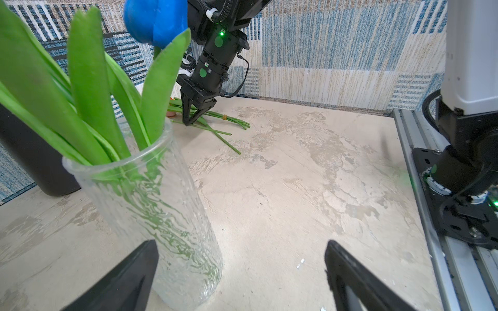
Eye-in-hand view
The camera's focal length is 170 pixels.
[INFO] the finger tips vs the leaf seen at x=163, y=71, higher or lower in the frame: Lower.
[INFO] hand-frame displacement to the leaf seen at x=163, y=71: Left 5.0 centimetres; up 7.9 centimetres; forward 6.8 centimetres.
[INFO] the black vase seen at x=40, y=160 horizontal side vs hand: Left.
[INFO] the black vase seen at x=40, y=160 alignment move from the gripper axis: Left 36.1 centimetres; down 7.1 centimetres.
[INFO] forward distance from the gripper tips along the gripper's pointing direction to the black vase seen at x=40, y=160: 22.1 centimetres.
